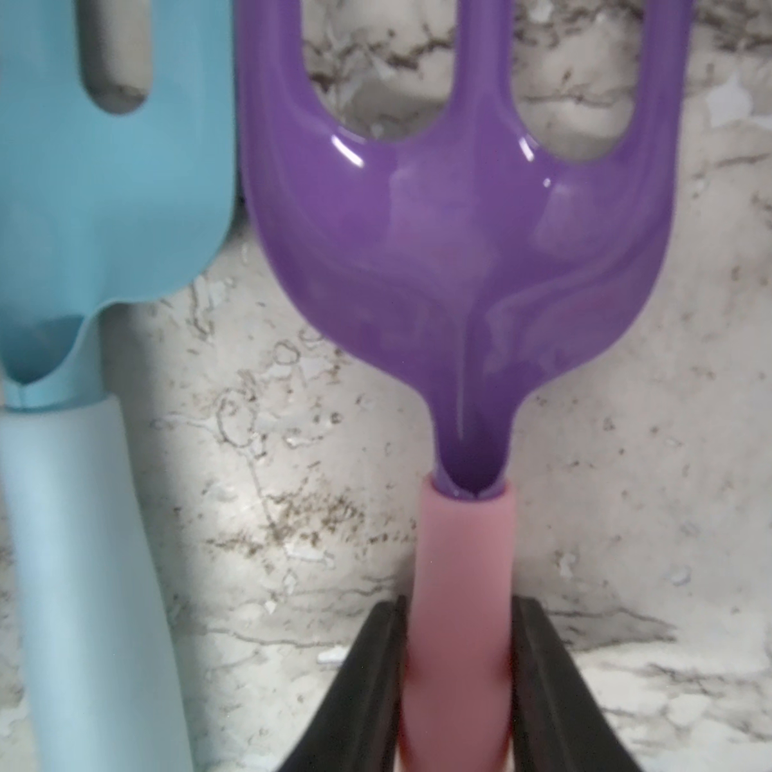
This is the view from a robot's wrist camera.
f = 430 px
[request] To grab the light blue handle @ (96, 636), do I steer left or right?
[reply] Left, that's it.
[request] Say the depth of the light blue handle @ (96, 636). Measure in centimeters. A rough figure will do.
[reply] Roughly 8 cm from the viewpoint.
